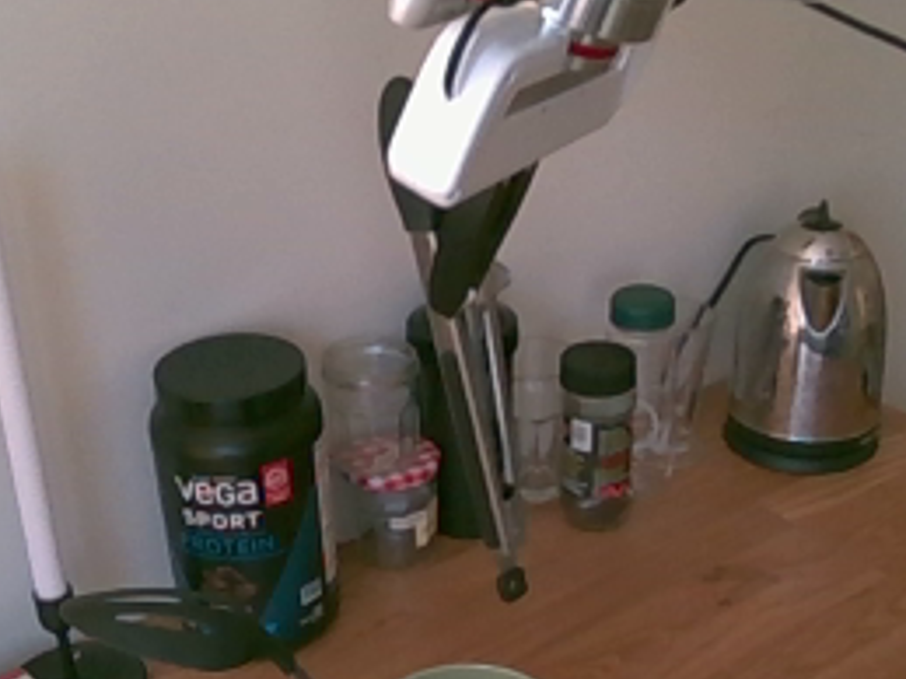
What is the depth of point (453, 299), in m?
0.736
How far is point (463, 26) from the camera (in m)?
0.568
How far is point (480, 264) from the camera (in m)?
0.727
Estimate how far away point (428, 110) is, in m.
0.595
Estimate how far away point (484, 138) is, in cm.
60.8
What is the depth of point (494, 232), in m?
0.718
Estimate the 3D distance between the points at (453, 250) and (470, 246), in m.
0.012
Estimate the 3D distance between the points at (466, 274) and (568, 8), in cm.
15.8
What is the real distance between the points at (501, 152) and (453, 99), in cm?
5.3
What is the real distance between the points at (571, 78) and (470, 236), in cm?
9.3
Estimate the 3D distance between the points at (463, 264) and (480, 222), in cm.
2.9
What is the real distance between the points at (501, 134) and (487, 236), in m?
0.093
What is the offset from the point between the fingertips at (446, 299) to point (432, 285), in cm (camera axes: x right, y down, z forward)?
-0.7, -0.6, -0.9
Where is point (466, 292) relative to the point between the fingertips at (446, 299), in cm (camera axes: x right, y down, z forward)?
1.1, -0.2, -1.4
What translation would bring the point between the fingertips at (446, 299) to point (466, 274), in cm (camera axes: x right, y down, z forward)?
1.2, -1.0, -2.6
